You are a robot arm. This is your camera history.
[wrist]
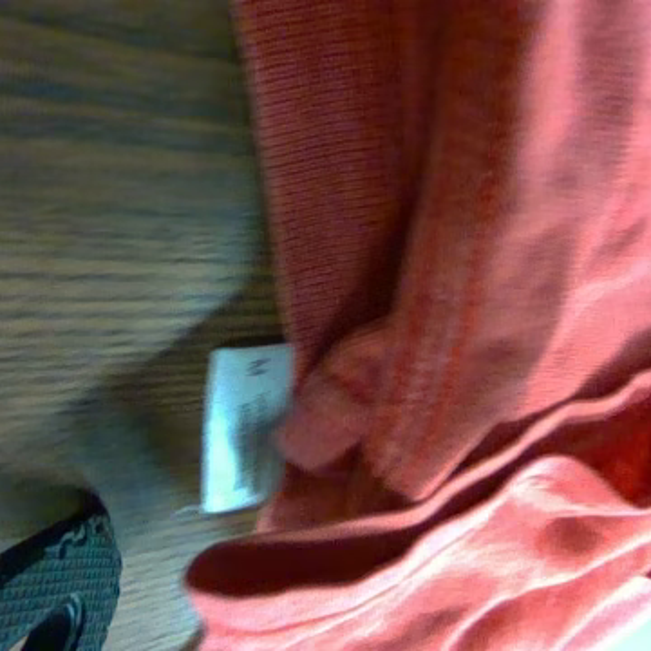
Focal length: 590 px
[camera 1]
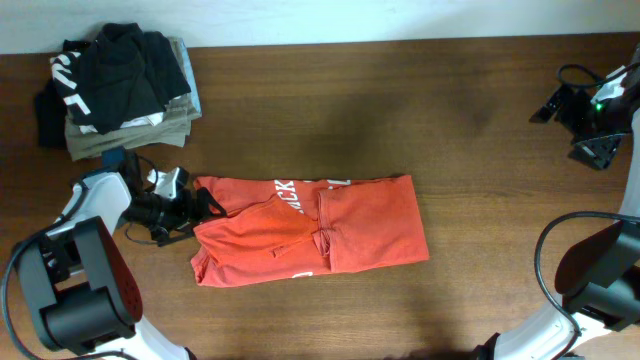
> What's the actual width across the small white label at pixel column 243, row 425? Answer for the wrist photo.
About 0.012 meters.
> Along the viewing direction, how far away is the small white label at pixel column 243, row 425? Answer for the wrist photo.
It's 0.102 meters away.
